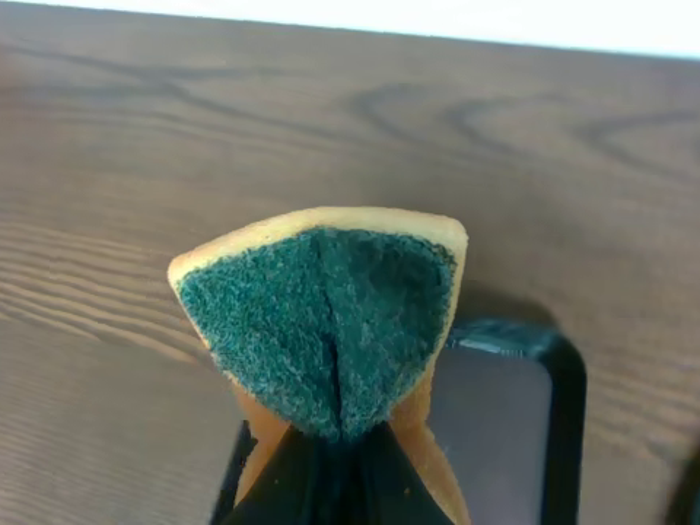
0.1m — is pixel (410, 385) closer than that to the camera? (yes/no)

Yes

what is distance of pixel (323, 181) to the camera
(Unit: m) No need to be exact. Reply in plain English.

I'd estimate 0.39m.

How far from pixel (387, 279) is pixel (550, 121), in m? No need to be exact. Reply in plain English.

About 0.38m, straight-line.

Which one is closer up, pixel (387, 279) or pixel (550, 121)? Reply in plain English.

It looks like pixel (387, 279) is nearer.

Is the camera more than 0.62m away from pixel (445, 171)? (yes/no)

No

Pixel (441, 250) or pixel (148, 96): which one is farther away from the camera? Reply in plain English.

The farther one is pixel (148, 96).

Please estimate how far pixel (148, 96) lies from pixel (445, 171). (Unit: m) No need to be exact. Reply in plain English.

Straight line: 0.29m.

